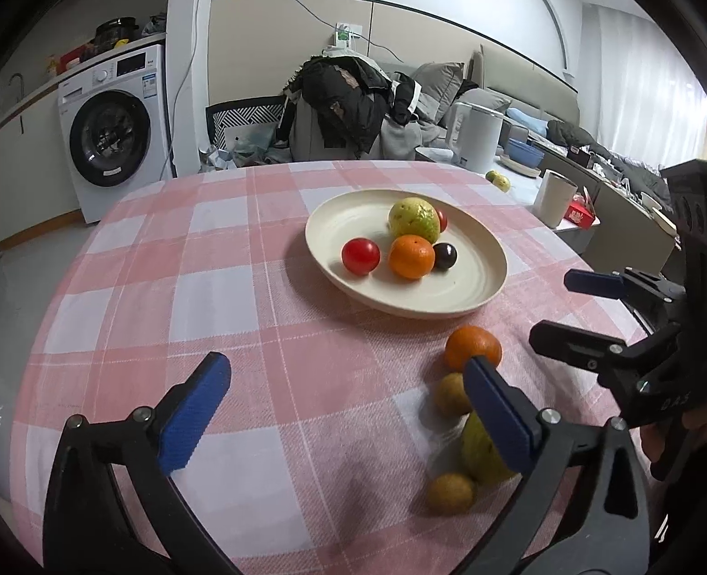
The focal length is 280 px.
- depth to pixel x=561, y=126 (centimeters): 156.5
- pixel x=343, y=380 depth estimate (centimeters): 19.8
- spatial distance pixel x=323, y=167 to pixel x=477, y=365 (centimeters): 48.7
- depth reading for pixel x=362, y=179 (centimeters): 46.9
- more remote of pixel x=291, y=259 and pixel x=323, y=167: pixel x=323, y=167
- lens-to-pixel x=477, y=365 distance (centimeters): 10.5
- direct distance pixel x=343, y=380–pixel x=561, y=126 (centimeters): 263.3
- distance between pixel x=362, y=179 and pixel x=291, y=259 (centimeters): 25.1
